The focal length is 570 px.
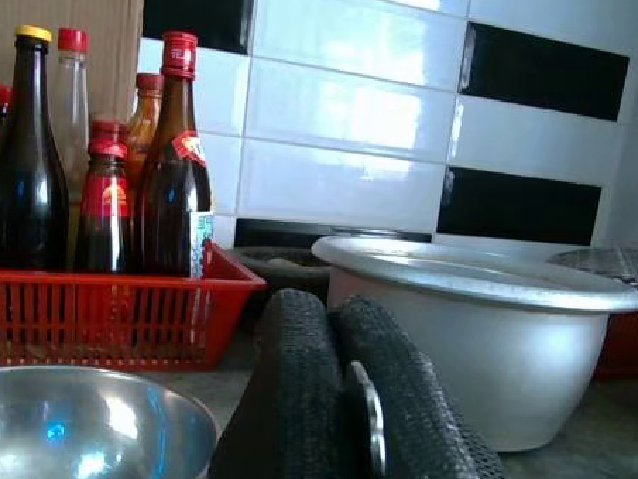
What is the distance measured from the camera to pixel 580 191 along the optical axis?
0.897 meters

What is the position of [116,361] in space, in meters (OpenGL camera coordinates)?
(-0.163, -0.097, -0.445)

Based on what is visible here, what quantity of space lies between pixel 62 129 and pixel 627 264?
29.44 inches

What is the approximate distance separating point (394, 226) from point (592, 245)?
33.7cm

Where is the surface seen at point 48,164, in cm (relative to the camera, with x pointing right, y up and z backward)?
(-21.6, 6.0, -44.5)

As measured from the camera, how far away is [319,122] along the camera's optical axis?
742 millimetres

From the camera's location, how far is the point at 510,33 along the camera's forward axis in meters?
0.832

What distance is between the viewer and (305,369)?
6.9 centimetres

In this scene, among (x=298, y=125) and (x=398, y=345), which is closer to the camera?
(x=398, y=345)

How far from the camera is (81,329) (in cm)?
42.4

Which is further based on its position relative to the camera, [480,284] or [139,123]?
[139,123]

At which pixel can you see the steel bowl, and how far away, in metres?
[4, 457], 0.233 metres

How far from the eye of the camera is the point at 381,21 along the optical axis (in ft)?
2.496

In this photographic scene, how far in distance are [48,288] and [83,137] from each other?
6.22 inches

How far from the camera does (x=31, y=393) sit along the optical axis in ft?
0.828

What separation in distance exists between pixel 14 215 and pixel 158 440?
27.7 cm

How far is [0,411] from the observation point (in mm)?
242

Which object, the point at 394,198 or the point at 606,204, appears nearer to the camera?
the point at 394,198
